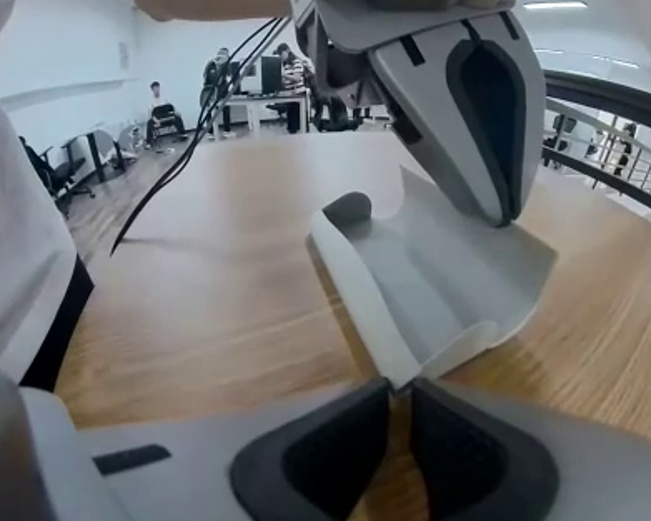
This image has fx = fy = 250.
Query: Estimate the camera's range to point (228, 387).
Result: 0.109 m.
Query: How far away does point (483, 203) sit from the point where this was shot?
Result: 0.080 m.
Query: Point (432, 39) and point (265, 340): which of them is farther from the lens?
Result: Point (265, 340).
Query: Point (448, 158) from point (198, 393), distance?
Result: 0.144 m.
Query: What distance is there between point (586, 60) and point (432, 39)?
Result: 5.728 m.
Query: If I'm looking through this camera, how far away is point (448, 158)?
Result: 0.080 m.
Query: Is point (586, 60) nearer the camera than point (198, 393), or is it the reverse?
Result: Point (198, 393).
